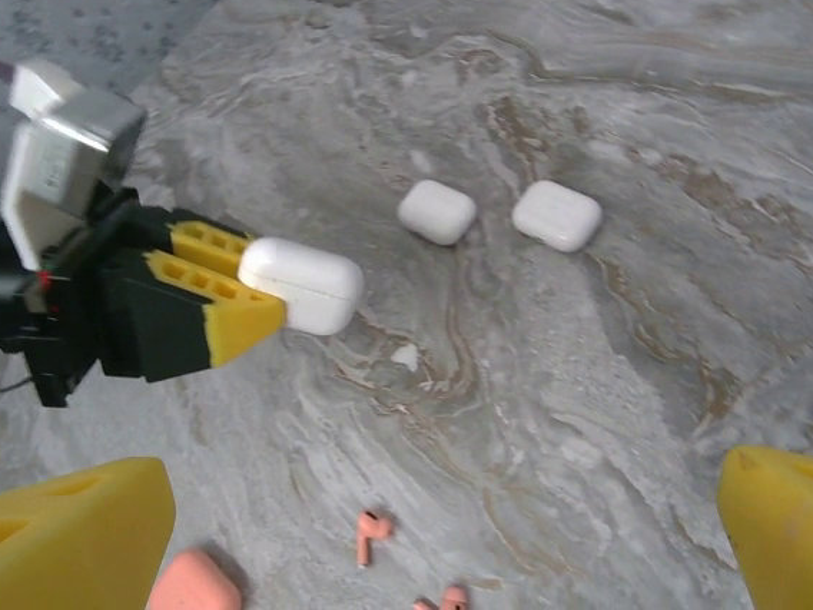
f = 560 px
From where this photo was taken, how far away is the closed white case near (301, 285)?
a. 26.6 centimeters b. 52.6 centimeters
a
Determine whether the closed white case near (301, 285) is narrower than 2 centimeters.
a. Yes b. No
b
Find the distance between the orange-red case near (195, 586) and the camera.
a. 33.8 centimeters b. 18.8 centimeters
a
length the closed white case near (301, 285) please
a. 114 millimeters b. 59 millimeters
b
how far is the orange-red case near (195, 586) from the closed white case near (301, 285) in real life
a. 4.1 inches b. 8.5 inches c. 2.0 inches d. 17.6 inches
b
